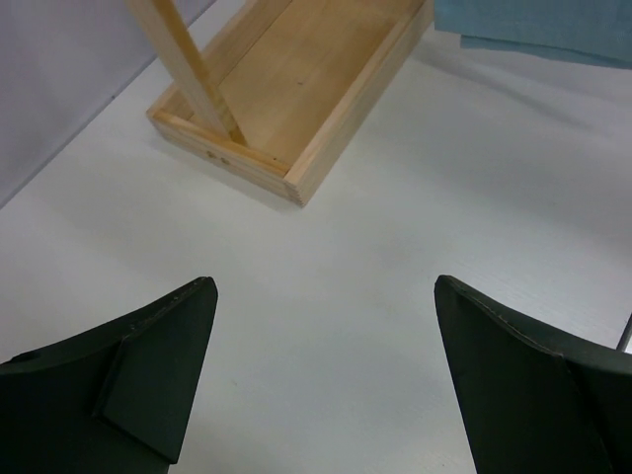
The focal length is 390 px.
The distance separating the light-blue cloth at <587, 32> from the fingertips is 42.3 centimeters.
